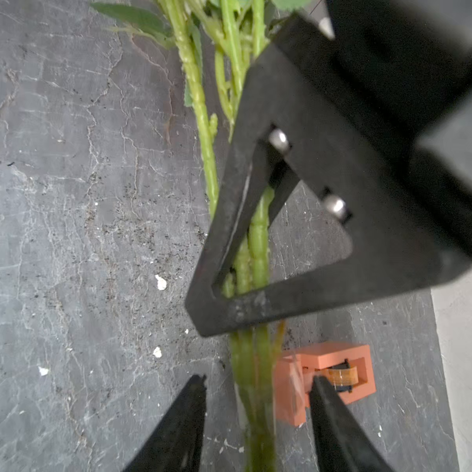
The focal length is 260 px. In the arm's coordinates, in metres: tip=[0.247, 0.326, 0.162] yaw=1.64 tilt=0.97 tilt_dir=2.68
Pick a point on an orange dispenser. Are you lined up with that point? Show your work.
Orange dispenser: pixel (351, 372)
Where the gripper would land if it went straight down: (151, 357)
Gap right in the picture ≈ 0.162 m
Gap up in the picture ≈ -0.012 m
Picture right, in the arm's axes = (cos(yaw), sin(yaw)) = (cos(1.64), sin(1.64)) = (-0.069, 0.998)
Picture up, in the arm's axes = (-sin(yaw), cos(yaw)) = (-0.998, -0.069)
Move = gap right * picture right + gap up * picture up = 0.162 * (-0.069, 0.998) + (-0.012) * (-0.998, -0.069) = (0.001, 0.163) m
Target = tip + move = (0.247, 0.326) + (0.001, 0.163) = (0.248, 0.489) m
Length of the move = sqrt(0.001^2 + 0.163^2) = 0.163 m
Lined up (within 0.02 m)? 0.163 >= 0.02, so no
